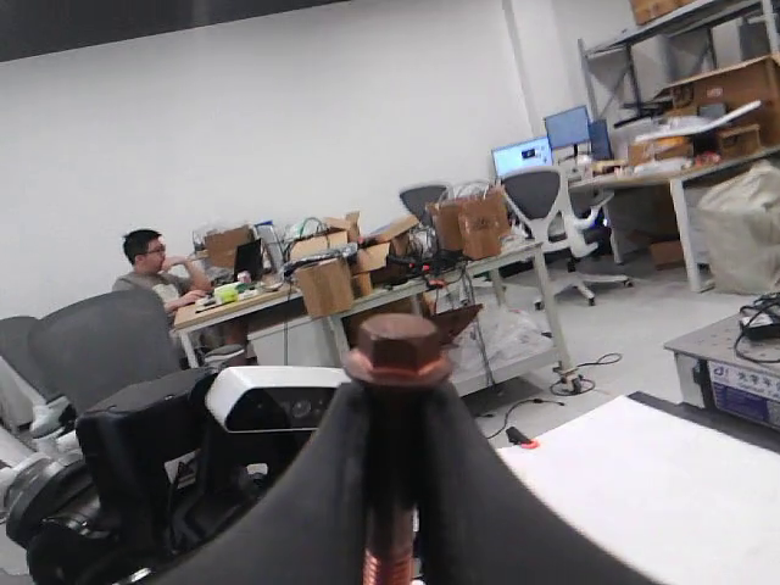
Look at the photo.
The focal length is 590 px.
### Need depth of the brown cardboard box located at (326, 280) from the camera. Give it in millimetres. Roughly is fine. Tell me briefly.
Approximately 2229 mm.

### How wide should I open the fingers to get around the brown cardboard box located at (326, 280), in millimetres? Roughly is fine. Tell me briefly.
184 mm or so.

